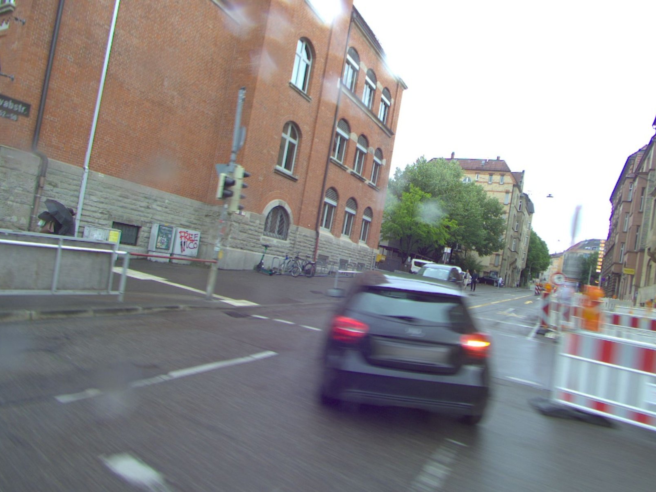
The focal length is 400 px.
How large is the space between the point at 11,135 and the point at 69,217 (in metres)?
3.89

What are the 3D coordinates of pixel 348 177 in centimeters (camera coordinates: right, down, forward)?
(134, -420, 2596)

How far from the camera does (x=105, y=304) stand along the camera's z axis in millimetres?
7642

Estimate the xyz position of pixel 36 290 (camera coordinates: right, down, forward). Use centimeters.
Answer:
(-466, 68, 681)

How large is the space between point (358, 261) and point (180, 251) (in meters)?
13.7

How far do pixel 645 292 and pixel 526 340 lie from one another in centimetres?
2498

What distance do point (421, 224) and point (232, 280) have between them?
2524 centimetres

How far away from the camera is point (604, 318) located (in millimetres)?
10079

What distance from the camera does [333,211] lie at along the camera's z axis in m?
25.5

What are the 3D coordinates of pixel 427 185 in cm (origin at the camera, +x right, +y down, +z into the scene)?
(1202, -701, 4840)

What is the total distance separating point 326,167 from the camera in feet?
77.8

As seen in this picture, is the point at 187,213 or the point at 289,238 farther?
the point at 289,238

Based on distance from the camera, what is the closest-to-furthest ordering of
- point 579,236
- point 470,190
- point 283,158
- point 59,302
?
point 579,236 < point 59,302 < point 283,158 < point 470,190

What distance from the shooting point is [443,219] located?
133ft

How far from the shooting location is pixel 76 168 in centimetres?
1426

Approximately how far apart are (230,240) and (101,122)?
617cm

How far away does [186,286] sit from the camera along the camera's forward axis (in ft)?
39.6

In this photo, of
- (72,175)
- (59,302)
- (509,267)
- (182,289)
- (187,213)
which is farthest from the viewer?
(509,267)

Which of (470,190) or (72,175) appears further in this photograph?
(470,190)

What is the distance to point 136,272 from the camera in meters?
13.5

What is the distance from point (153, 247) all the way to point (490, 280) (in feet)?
181

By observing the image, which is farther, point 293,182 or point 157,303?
point 293,182

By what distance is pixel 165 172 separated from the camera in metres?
17.1
